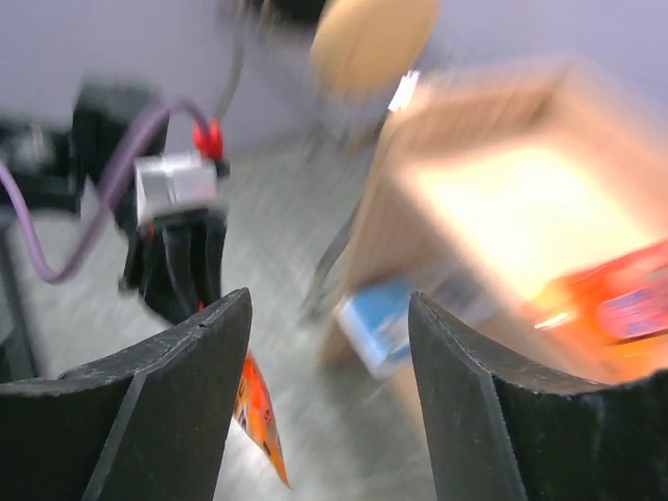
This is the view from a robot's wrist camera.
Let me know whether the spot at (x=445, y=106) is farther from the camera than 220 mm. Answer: Yes.
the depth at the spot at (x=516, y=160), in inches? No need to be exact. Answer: Roughly 15 in.
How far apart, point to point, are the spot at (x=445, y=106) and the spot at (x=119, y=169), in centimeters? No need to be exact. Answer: Roughly 28 cm.
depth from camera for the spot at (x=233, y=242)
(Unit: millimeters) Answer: Roughly 802 mm.
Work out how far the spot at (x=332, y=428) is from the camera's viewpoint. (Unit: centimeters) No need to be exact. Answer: Roughly 61 cm.
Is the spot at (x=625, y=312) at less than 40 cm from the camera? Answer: Yes.
